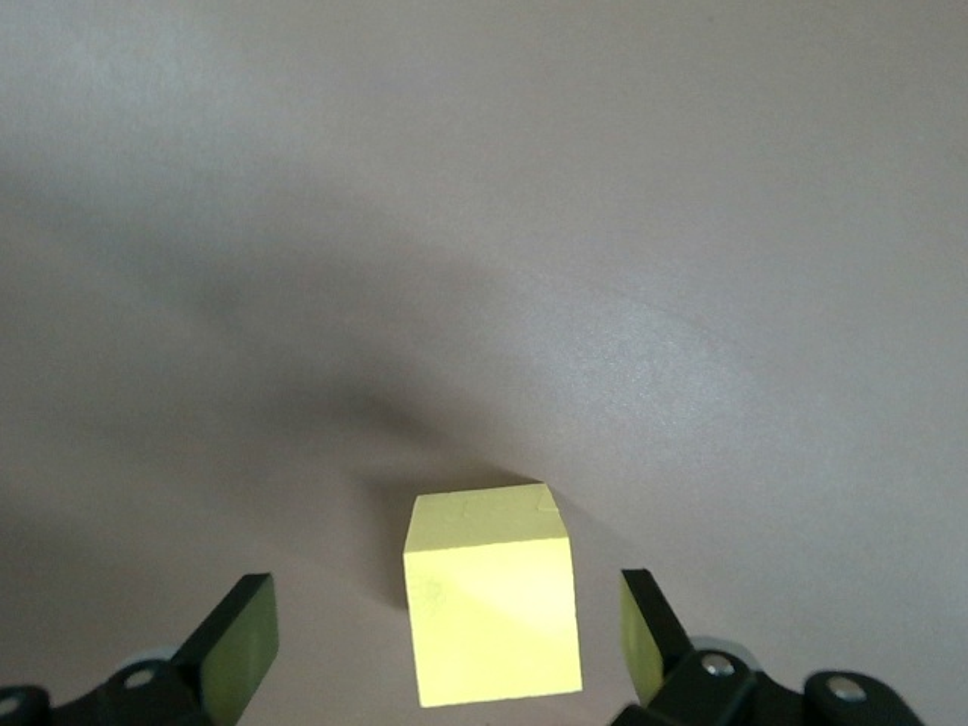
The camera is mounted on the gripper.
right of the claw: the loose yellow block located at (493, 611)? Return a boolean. true
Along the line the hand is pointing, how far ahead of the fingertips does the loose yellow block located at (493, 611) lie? 0.038 m
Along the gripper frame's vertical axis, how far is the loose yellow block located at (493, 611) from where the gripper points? down 0.032 m
